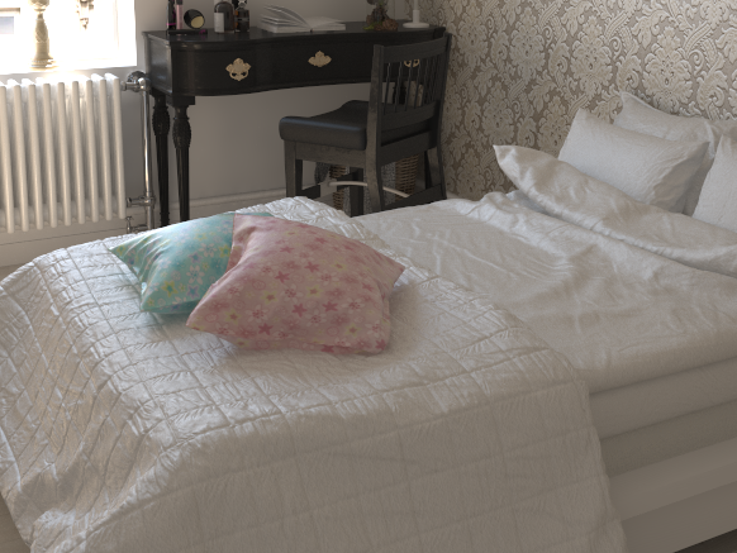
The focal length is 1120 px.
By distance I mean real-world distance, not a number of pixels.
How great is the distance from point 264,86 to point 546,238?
167 cm

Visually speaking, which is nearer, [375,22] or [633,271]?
[633,271]

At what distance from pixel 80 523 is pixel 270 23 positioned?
265 cm

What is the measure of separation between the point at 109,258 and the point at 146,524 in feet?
3.42

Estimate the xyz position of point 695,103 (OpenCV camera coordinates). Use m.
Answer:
(0.94, -0.49, 3.12)

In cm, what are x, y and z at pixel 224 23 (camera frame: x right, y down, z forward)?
(-53, -93, 408)

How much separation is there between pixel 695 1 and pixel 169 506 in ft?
6.98

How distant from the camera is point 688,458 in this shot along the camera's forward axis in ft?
6.90

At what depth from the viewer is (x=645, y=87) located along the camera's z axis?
10.8 ft

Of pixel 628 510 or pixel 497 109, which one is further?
pixel 497 109

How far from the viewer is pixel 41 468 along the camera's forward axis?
2127mm

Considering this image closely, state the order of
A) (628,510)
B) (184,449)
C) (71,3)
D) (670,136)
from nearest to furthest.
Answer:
(184,449) < (628,510) < (670,136) < (71,3)

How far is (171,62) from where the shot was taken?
389 cm

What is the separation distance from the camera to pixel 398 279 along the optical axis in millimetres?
2339

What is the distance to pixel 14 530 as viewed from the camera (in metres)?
2.50

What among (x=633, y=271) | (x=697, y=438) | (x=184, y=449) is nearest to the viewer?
(x=184, y=449)

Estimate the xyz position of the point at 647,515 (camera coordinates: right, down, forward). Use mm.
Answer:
(508, 431, 2076)

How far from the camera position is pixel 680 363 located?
2075mm

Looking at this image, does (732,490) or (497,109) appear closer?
(732,490)

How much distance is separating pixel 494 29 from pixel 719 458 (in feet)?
7.49

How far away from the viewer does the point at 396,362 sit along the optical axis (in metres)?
1.95

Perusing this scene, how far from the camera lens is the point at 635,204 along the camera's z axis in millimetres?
2719

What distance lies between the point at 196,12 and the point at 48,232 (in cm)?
97
